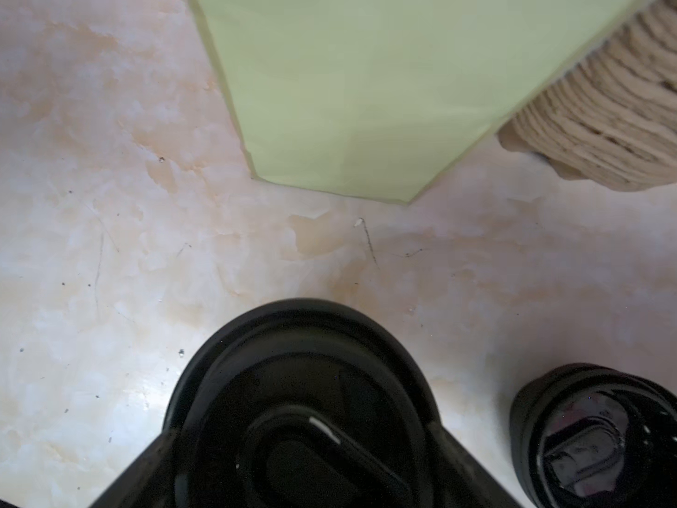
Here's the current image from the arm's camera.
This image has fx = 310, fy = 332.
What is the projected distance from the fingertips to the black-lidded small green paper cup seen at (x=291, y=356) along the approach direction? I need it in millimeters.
9 millimeters
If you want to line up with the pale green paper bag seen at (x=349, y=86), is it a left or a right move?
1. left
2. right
2. right
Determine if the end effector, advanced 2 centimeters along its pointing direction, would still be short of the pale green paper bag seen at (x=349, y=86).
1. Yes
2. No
1. Yes
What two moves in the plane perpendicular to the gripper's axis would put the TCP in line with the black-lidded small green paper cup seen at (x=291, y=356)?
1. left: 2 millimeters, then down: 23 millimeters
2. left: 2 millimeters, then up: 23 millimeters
2. left: 2 millimeters, then up: 23 millimeters
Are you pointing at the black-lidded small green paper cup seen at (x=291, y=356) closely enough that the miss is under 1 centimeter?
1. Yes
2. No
2. No
